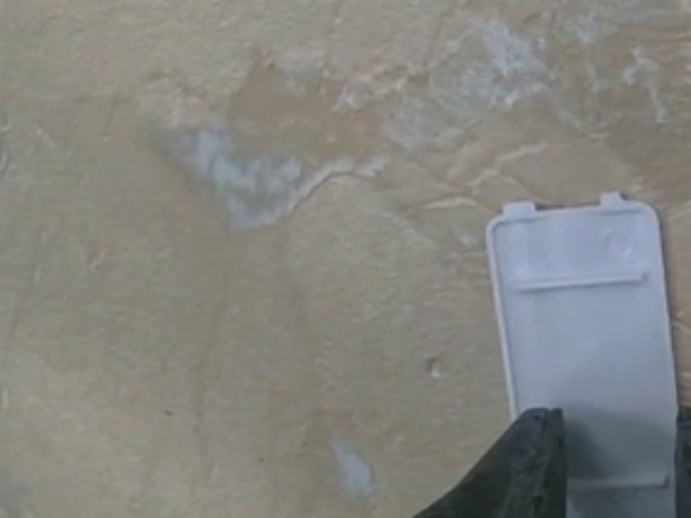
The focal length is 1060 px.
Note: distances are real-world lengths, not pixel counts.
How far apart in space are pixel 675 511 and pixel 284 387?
0.061 metres

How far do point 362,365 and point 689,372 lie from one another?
0.157 ft

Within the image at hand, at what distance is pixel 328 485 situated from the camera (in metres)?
0.167

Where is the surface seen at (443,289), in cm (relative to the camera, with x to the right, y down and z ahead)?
(1.4, 0.4, 15.3)

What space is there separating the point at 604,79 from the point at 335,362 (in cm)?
5.8

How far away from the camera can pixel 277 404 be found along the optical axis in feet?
0.549

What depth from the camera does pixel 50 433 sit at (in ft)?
0.600

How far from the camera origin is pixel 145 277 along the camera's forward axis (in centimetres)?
17.0

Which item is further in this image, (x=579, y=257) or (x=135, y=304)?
(x=135, y=304)

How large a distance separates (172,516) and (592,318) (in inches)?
2.96

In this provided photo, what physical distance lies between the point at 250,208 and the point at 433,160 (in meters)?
0.028

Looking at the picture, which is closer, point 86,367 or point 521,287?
point 521,287

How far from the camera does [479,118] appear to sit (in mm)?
146

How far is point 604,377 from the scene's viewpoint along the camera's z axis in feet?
0.481

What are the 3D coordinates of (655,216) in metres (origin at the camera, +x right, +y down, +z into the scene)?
(0.042, -0.006, 0.139)

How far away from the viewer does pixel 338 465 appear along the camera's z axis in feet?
0.545

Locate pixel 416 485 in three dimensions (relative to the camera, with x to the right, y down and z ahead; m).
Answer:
(0.011, 0.034, 0.162)

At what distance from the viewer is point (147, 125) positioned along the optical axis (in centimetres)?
16.4

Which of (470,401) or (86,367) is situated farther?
(86,367)

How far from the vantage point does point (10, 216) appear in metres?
0.176

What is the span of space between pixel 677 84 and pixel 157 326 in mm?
86
